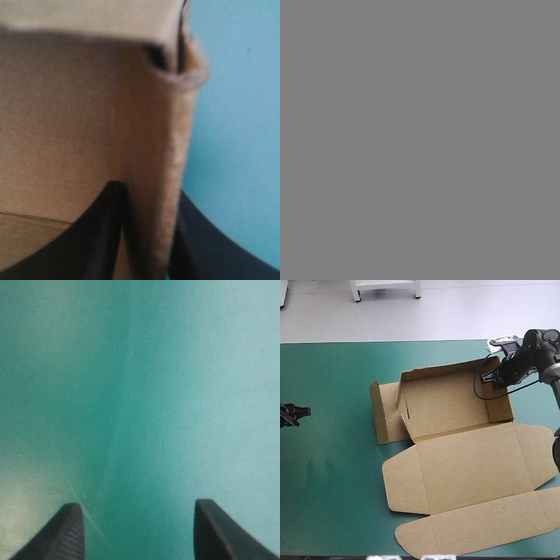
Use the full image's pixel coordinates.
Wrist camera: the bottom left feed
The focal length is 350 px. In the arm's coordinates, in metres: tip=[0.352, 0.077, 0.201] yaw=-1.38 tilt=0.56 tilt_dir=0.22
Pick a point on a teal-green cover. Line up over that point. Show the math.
Teal-green cover: pixel (230, 388)
Spot straight below the gripper: (141, 514)
Error right in the picture ~ 0.067 m
Error up in the picture ~ 0.088 m
Picture right, in the arm's axes = (cos(yaw), sin(yaw)) = (cos(-1.38), sin(-1.38)) = (0.190, -0.982)
Picture up, in the arm's axes = (-sin(yaw), cos(yaw)) = (0.982, 0.190)
Move = error right * picture right + error up * picture up = 0.067 * (0.190, -0.982) + 0.088 * (0.982, 0.190) = (0.099, -0.049) m
Target = tip + move = (0.352, 0.077) + (0.099, -0.049) = (0.451, 0.028) m
Distance to move = sqrt(0.099**2 + (-0.049)**2) = 0.110 m
Lined up to begin with (within 0.02 m)? 0.110 >= 0.02, so no
